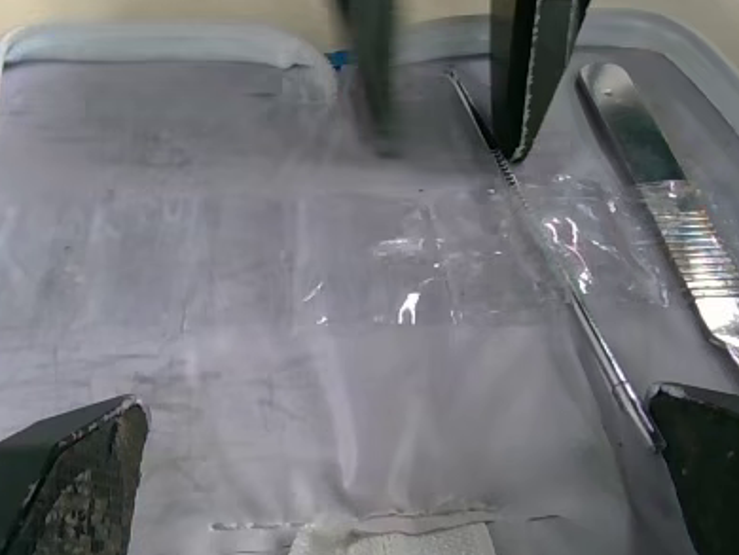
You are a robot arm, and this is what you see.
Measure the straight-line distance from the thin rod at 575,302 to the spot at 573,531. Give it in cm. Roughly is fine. I'd say 4 centimetres.
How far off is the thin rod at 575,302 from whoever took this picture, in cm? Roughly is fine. Estimated at 12 centimetres.
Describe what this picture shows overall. A greyish sheet lies flat with a strip of shiny clear film or tape across its middle. Metal tools rest on the right-hand side, and dark, worn gripper jaws come in from the top and the lower corners. A pale piece of material is partly visible at the bottom edge.
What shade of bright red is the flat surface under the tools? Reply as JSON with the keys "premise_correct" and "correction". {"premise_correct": false, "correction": "The surface isn't red; it is a greyish colour."}
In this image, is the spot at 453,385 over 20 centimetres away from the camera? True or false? False
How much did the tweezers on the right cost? The photo doesn't show what they cost, so I can't tell.
